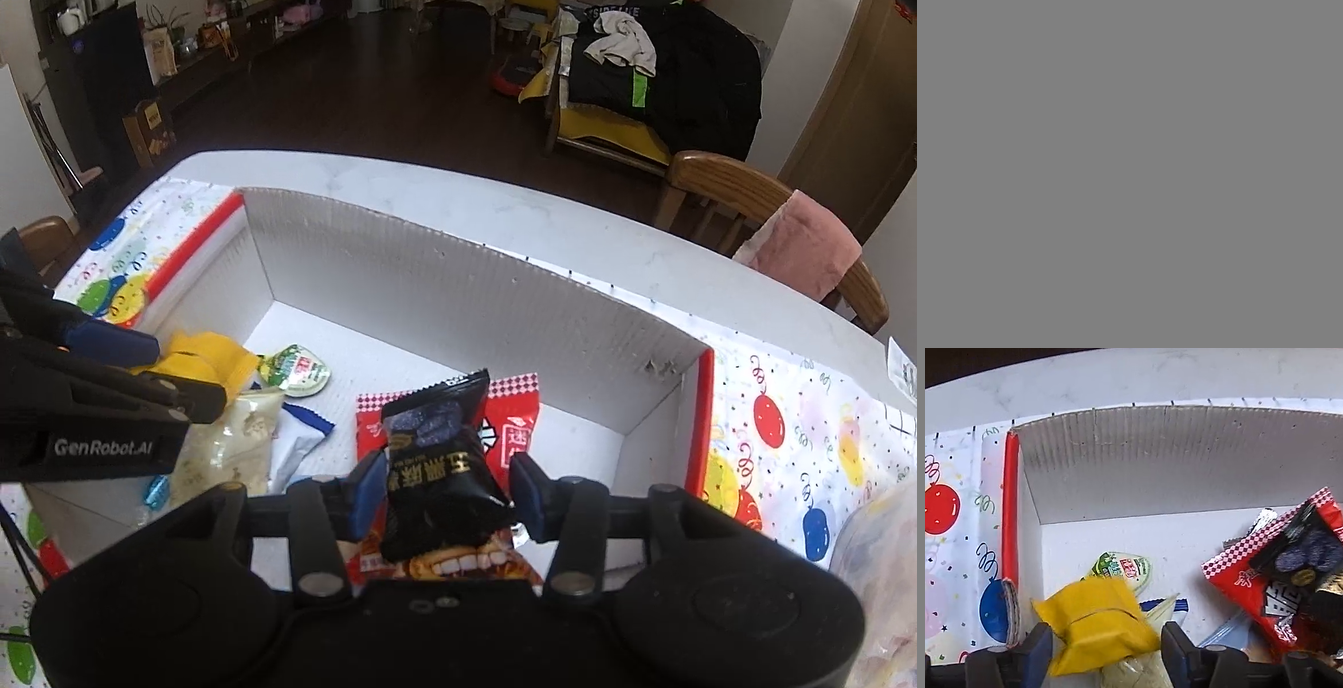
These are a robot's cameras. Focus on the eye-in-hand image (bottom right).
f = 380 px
the point at (1064, 404) z distance from camera: 348 mm
the point at (1190, 580) depth value: 268 mm
spatial distance the box located at (1202, 468) to the point at (1064, 404): 168 mm
depth to the box located at (1202, 468): 249 mm
